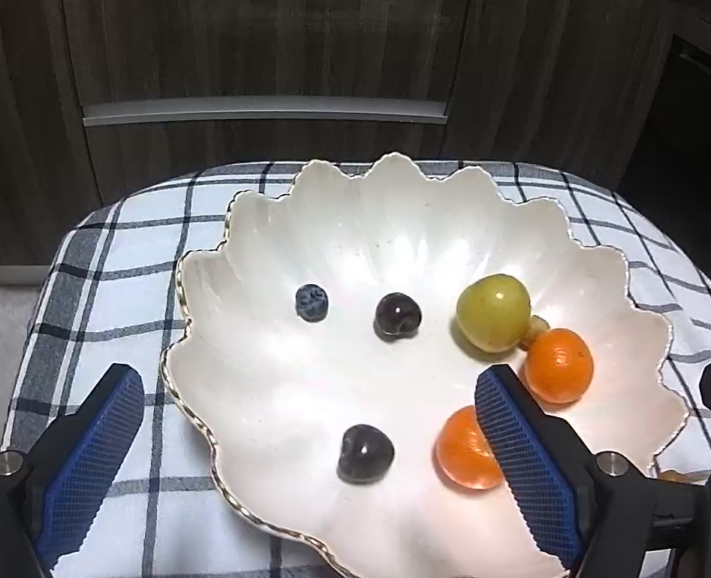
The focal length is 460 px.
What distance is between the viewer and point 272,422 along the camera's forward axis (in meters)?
0.23

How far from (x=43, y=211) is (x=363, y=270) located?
712 mm

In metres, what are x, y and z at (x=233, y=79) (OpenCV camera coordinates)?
(-0.176, -0.308, 0.613)

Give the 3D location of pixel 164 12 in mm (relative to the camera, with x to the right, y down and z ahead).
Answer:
(-259, -380, 514)

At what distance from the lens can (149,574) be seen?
6.90 inches

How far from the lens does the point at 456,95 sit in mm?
687

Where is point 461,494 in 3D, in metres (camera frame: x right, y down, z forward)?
(0.058, 0.110, 0.225)

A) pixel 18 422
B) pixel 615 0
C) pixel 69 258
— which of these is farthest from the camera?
pixel 615 0

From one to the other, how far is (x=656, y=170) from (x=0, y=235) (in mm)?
1288

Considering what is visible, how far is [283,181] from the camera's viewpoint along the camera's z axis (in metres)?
0.41

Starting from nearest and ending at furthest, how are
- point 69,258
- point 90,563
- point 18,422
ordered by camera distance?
point 90,563 < point 18,422 < point 69,258

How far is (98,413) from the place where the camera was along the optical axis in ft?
0.27

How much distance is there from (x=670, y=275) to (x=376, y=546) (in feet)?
1.22

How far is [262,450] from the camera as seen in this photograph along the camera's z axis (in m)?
0.21

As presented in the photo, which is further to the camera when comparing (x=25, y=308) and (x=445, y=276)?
(x=25, y=308)

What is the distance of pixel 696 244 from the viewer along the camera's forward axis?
2.094ft

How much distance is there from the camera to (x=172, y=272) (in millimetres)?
311

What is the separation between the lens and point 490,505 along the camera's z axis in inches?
8.69

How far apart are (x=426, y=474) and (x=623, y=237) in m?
0.32

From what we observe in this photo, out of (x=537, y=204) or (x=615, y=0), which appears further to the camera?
(x=615, y=0)

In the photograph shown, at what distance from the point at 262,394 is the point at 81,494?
0.17 metres

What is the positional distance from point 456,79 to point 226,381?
62.3cm

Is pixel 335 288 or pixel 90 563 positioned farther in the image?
pixel 335 288
